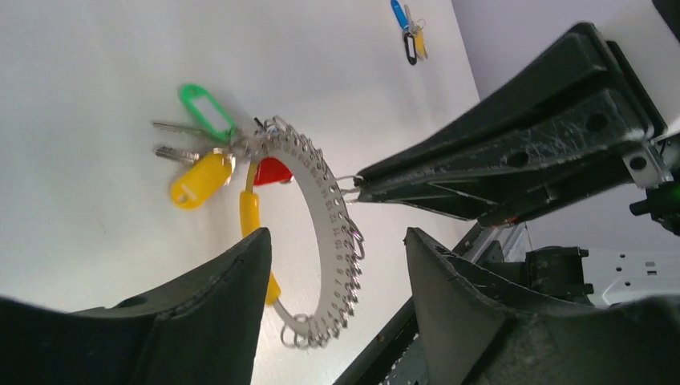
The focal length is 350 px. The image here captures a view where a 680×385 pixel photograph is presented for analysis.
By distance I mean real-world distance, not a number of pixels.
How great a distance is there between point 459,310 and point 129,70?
24.0cm

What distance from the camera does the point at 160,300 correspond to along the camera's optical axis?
0.238 feet

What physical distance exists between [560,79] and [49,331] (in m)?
0.183

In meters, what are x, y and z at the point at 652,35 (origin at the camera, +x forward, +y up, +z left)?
(0.144, 0.067, -0.130)

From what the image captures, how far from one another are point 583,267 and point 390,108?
0.321 m

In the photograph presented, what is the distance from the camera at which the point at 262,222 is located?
27.4 cm

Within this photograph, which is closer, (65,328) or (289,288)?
(65,328)

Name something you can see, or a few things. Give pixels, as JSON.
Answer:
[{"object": "keyring", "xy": [329, 233]}]

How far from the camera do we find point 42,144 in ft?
0.595

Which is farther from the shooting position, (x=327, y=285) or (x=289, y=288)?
(x=289, y=288)

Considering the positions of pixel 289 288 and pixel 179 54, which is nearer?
pixel 179 54

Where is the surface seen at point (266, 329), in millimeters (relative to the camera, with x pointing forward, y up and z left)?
(260, -101, 58)

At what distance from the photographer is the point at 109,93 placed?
0.209 m

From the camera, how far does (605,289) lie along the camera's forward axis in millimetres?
414

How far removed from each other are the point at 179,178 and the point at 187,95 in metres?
0.061

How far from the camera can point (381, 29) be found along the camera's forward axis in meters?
0.468

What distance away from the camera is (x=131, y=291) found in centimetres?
20.0

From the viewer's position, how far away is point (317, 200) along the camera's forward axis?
7.86 inches
